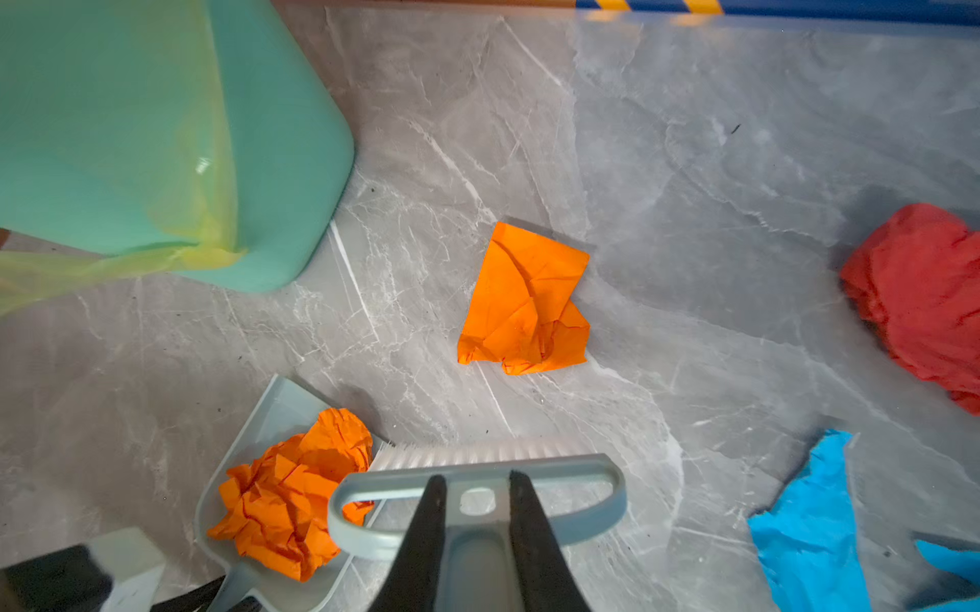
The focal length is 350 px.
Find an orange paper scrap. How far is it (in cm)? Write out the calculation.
Pixel: (525, 328)
Endpoints: (515, 374), (554, 241)
Size in the image = √((554 - 515)² + (374 - 241)²) = 139 px
Real size ≈ 10.0 cm
Distance from the camera = focal length × real size / size in the image = 350 × 10.0 / 139 = 25.2 cm
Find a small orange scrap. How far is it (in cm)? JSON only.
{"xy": [277, 491], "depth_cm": 24.7}
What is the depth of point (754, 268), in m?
0.25
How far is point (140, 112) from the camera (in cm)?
15.8
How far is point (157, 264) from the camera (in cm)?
20.0
